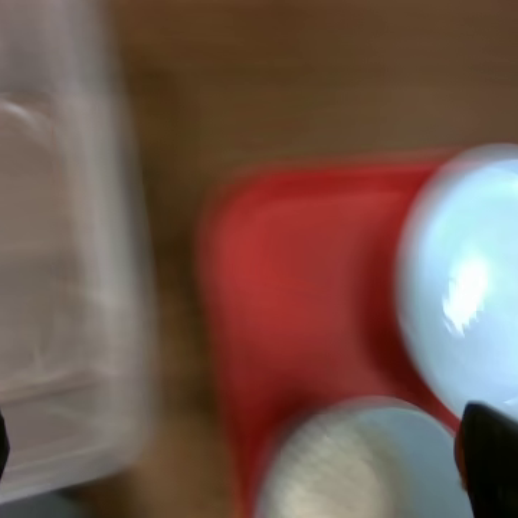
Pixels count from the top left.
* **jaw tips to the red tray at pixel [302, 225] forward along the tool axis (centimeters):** 18.9
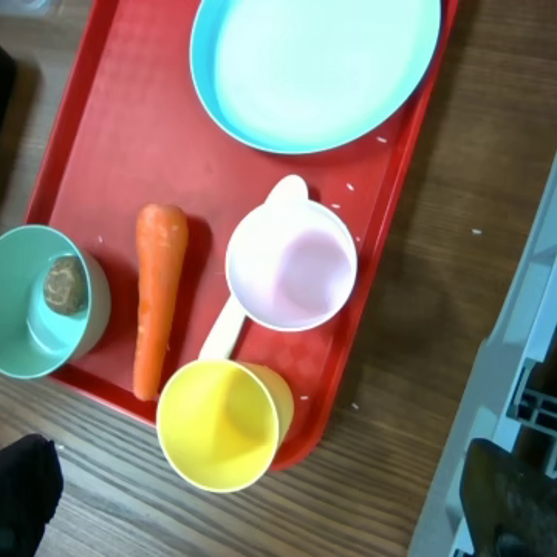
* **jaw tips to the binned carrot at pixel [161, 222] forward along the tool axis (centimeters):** 27.6
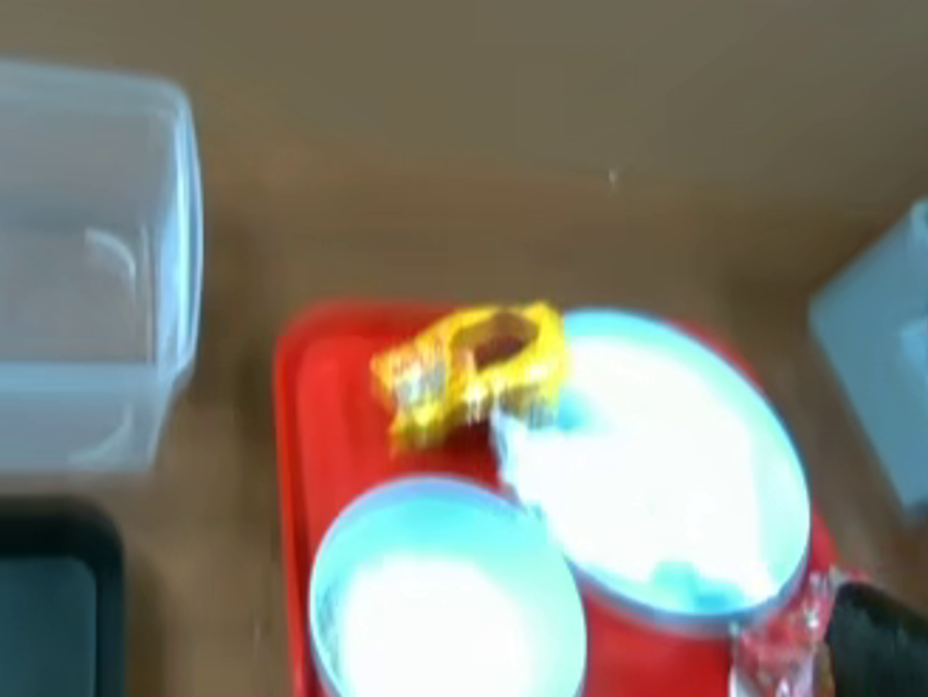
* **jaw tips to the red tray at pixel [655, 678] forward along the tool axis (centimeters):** 23.6
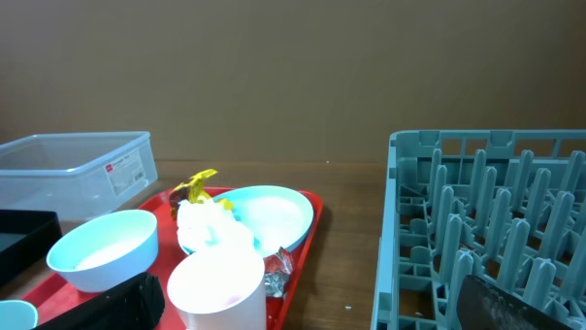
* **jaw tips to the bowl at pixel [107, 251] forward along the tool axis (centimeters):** 26.0
